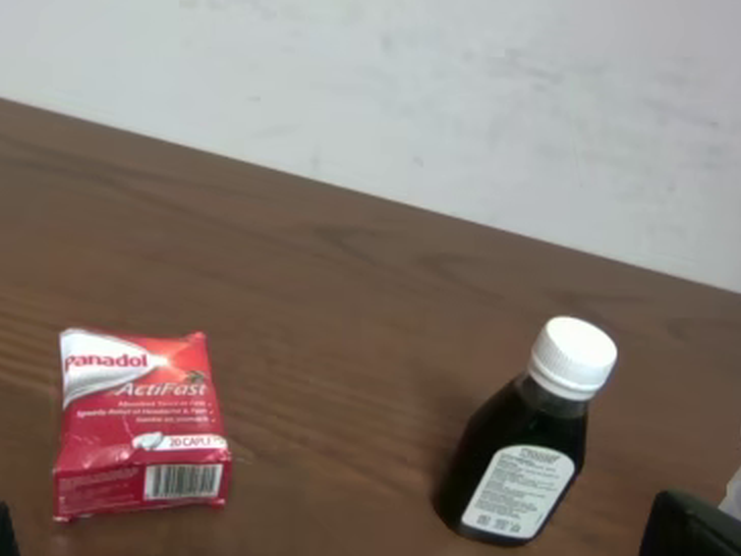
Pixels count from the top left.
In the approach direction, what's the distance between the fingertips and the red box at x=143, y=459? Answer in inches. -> 5.4 inches.
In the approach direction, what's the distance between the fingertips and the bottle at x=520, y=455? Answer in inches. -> 5.8 inches.
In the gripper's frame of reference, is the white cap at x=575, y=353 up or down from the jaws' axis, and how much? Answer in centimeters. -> Down: 6.0 centimeters.
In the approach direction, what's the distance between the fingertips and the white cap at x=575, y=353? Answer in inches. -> 5.8 inches.
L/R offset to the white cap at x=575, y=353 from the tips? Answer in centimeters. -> Right: 10.1 centimeters.
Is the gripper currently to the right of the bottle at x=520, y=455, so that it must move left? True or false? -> False.
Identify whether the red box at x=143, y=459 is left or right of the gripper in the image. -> Left.
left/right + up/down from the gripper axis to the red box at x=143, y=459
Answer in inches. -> Left: 2.7 inches; down: 4.1 inches.
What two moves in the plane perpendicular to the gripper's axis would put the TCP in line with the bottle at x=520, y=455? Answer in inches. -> Right: 3.4 inches; down: 4.3 inches.
